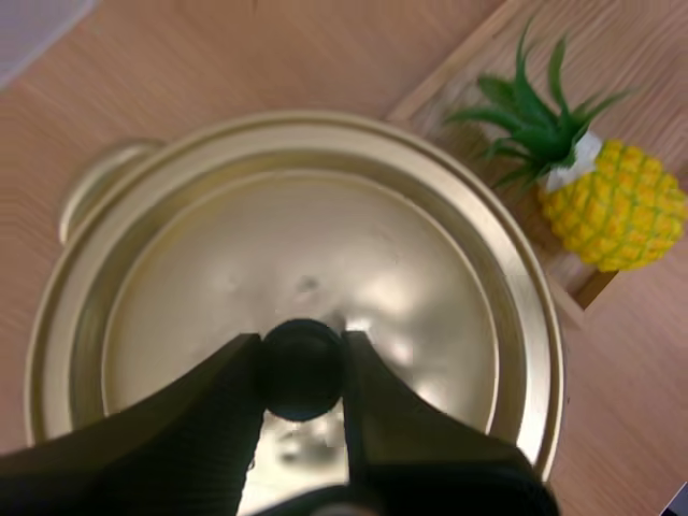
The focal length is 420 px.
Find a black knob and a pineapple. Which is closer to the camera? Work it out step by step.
Black knob: at (302, 368), depth ≈ 12.1 cm
Pineapple: at (613, 204), depth ≈ 19.2 cm
Comparison: 12.1 < 19.2
Answer: black knob
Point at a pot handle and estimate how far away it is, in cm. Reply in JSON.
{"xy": [91, 188], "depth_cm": 13.5}
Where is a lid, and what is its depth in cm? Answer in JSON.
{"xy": [301, 290], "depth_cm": 15.6}
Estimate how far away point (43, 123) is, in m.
0.21
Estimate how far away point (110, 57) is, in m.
0.22
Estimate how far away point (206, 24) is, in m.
0.23
